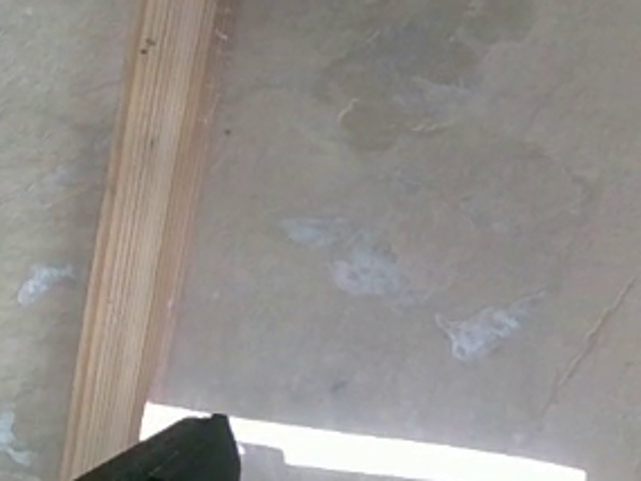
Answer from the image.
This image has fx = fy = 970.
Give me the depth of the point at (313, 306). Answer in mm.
242

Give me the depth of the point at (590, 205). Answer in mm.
249

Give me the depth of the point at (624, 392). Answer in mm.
265

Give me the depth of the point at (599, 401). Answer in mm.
264

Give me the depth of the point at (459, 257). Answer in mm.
246

